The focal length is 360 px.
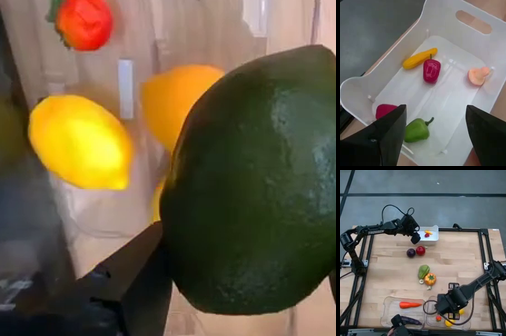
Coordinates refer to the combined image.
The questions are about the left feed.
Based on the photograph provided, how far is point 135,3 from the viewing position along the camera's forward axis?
0.763ft

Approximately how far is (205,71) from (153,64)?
4.7 cm

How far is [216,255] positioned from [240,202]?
0.014 m

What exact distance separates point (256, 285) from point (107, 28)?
178mm

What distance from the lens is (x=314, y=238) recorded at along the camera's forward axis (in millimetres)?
76

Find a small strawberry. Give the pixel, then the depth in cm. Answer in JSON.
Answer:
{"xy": [82, 17], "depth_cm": 20.7}

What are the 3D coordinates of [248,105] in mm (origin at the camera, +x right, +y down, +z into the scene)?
(17, -13, 76)

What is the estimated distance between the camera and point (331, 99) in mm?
73

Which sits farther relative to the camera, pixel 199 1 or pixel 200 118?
pixel 199 1

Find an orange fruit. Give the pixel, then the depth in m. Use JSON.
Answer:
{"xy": [175, 96], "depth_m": 0.207}

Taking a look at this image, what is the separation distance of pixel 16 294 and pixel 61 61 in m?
0.149

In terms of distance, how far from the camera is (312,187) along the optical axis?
0.238ft

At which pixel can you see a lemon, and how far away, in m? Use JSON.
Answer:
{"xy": [80, 142], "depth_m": 0.218}

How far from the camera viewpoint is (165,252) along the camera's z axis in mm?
84

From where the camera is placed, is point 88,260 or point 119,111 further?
point 88,260

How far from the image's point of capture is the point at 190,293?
8.8cm

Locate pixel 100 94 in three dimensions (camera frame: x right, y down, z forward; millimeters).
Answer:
(-44, -50, 257)

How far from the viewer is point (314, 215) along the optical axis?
7.4cm

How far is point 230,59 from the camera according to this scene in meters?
0.236
